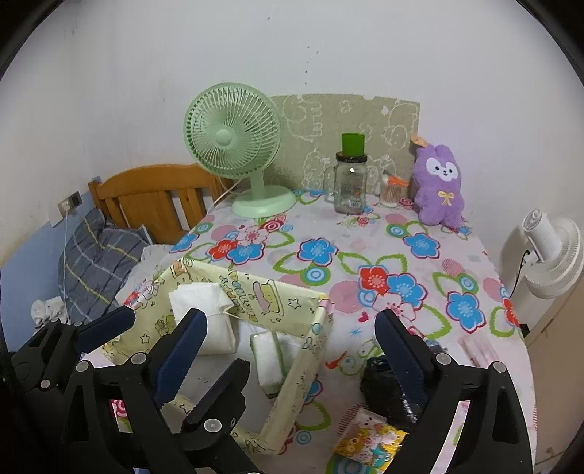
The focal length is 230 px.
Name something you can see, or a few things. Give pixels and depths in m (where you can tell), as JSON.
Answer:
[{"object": "flat cartoon packet", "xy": [369, 438]}, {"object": "bench", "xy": [365, 255], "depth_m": 0.401}]

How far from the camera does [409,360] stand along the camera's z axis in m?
0.071

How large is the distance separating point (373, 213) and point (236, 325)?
40.9 cm

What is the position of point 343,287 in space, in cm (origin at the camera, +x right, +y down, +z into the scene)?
(8.3, 5.9, 34.3)

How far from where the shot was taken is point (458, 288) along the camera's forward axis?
1.000 feet

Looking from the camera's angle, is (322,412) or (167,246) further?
(167,246)

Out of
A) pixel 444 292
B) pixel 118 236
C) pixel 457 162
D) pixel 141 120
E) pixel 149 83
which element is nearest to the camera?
pixel 444 292

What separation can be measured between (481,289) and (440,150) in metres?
0.376

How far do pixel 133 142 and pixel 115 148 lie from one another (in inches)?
6.28

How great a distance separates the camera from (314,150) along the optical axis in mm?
590

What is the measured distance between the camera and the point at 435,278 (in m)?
0.333

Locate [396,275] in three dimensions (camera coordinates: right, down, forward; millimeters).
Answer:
(181, 43, 349)

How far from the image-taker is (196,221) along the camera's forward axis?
0.819 m

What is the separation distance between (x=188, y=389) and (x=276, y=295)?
164mm

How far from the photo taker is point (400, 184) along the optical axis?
18.75 inches

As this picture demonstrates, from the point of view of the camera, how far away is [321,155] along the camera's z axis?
0.595 meters

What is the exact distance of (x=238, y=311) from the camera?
271mm

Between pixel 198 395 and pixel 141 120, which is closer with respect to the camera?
pixel 198 395
